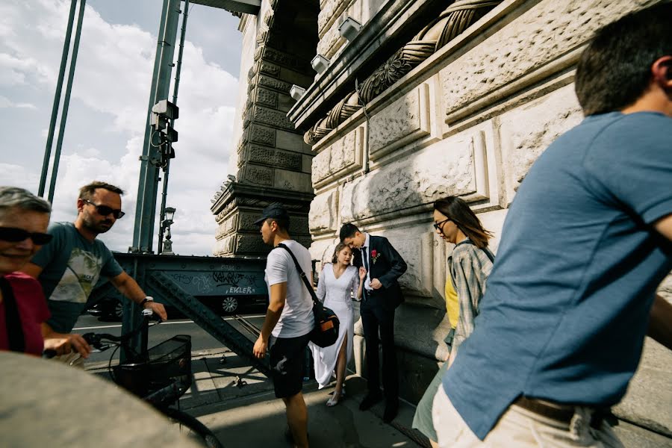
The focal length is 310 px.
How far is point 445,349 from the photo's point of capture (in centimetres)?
257

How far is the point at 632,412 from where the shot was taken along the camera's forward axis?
1.58 metres

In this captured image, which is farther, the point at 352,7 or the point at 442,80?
the point at 352,7

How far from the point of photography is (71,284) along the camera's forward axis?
206cm

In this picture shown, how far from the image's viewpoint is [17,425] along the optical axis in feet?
0.82

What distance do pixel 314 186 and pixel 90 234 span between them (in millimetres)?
2943

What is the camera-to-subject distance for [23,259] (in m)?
1.26

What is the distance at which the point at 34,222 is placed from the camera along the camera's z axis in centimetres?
134

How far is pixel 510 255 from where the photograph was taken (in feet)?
2.48

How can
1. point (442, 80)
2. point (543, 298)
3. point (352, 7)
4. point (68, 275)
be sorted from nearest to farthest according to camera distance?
1. point (543, 298)
2. point (68, 275)
3. point (442, 80)
4. point (352, 7)

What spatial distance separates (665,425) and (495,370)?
154 centimetres

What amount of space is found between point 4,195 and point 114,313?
8045 millimetres

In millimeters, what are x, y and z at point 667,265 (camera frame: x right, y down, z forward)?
(714, 89, 664)

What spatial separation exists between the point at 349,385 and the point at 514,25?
3.62 metres

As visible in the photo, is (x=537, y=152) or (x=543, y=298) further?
(x=537, y=152)

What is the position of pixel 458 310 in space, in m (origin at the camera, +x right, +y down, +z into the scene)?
(0.75, 0.54, 1.90)

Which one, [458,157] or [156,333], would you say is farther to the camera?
[156,333]

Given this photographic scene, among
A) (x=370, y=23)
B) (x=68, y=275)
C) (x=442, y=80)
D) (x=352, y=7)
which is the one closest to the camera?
(x=68, y=275)

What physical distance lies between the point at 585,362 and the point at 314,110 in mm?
4632

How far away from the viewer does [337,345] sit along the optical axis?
323cm

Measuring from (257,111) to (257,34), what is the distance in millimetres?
2887

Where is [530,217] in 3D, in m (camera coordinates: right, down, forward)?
(0.46, -0.01, 0.73)

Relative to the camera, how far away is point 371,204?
3.41 m
